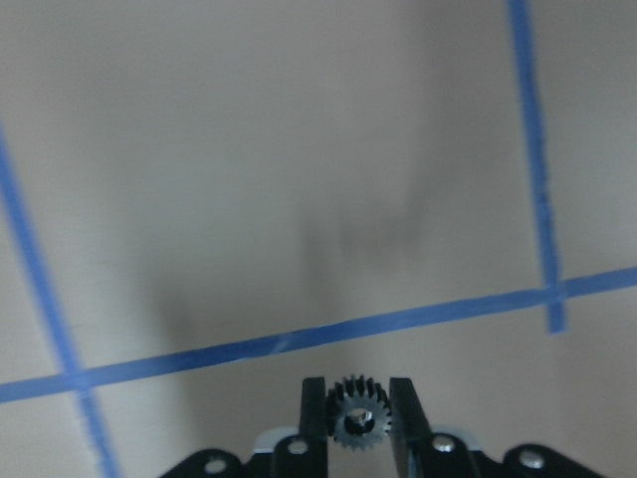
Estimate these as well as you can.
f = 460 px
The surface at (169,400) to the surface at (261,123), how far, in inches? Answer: 5.3 inches.
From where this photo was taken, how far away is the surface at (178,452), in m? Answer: 0.220 meters.
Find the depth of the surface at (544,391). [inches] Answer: 8.8 inches.
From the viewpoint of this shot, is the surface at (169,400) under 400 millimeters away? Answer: Yes.
